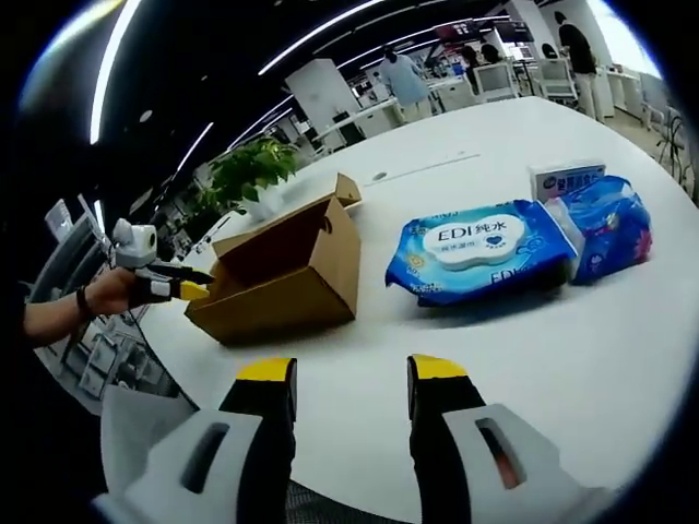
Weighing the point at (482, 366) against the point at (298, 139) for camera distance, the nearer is the point at (482, 366).
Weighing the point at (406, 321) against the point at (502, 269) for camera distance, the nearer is the point at (502, 269).
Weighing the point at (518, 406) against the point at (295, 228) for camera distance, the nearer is the point at (518, 406).
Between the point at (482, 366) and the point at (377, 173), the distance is 534 millimeters.
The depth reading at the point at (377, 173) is 580 millimeters.
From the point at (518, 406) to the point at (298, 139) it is 6190 millimeters.
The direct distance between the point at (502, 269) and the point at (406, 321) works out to 108 millimeters.
